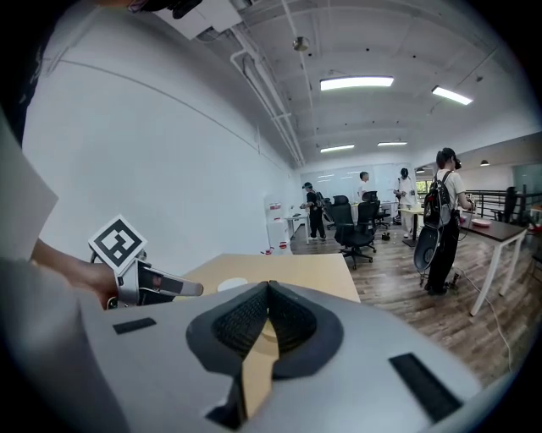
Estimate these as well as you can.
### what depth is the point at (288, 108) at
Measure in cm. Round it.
245 cm

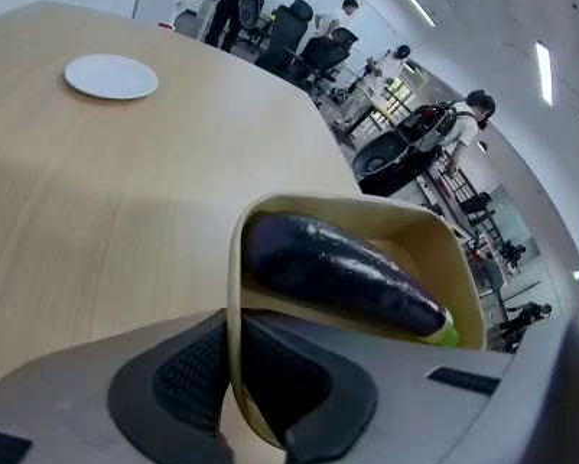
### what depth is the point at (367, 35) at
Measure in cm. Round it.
385 cm

